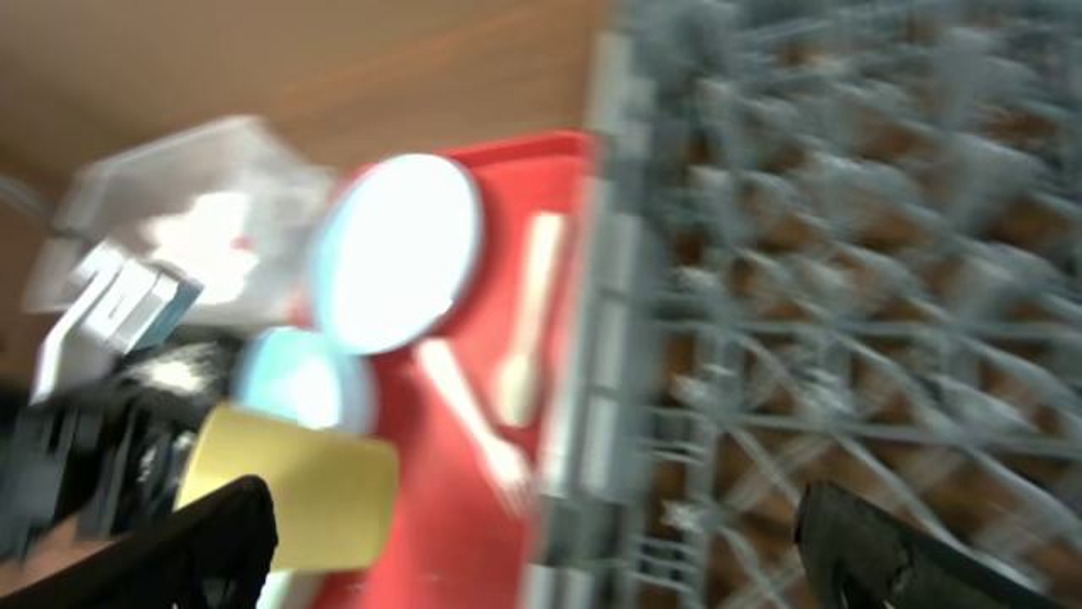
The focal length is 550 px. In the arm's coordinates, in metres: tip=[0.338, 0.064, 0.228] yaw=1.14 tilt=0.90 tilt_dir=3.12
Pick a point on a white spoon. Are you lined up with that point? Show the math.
White spoon: at (519, 369)
Going straight down, the gripper lands at: (733, 517)
Gap right in the picture ≈ -0.130 m
Gap up in the picture ≈ 0.094 m
Picture right, in the arm's axes = (cos(yaw), sin(yaw)) = (cos(1.14), sin(1.14)) = (0.418, 0.909)
Picture up, in the arm's axes = (-sin(yaw), cos(yaw)) = (-0.909, 0.418)
Move = gap right × picture right + gap up × picture up = -0.130 × (0.418, 0.909) + 0.094 × (-0.909, 0.418) = (-0.140, -0.079) m
Target = tip + move = (0.338, 0.064) + (-0.140, -0.079) = (0.198, -0.015) m
Length of the move = √((-0.140)² + (-0.079)²) = 0.161 m
Lined up (within 0.02 m)? 0.161 ≥ 0.02, so no
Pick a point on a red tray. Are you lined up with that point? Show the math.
Red tray: at (448, 565)
Going straight down, the gripper lands at: (733, 517)
Gap right in the picture ≈ -0.187 m
Gap up in the picture ≈ -0.031 m
Picture right, in the arm's axes = (cos(yaw), sin(yaw)) = (cos(1.14), sin(1.14)) = (0.418, 0.909)
Picture up, in the arm's axes = (-sin(yaw), cos(yaw)) = (-0.909, 0.418)
Move = gap right × picture right + gap up × picture up = -0.187 × (0.418, 0.909) + (-0.031) × (-0.909, 0.418) = (-0.050, -0.183) m
Target = tip + move = (0.338, 0.064) + (-0.050, -0.183) = (0.288, -0.119) m
Length of the move = √((-0.050)² + (-0.183)²) = 0.190 m
Lined up (within 0.02 m)? 0.190 ≥ 0.02, so no
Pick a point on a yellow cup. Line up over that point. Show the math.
Yellow cup: at (328, 471)
Going straight down, the gripper lands at: (733, 517)
Gap right in the picture ≈ -0.150 m
Gap up in the picture ≈ 0.017 m
Picture right, in the arm's axes = (cos(yaw), sin(yaw)) = (cos(1.14), sin(1.14)) = (0.418, 0.909)
Picture up, in the arm's axes = (-sin(yaw), cos(yaw)) = (-0.909, 0.418)
Move = gap right × picture right + gap up × picture up = -0.150 × (0.418, 0.909) + 0.017 × (-0.909, 0.418) = (-0.078, -0.129) m
Target = tip + move = (0.338, 0.064) + (-0.078, -0.129) = (0.260, -0.065) m
Length of the move = √((-0.078)² + (-0.129)²) = 0.151 m
Lined up before moving (within 0.02 m)? 0.151 ≥ 0.02, so no
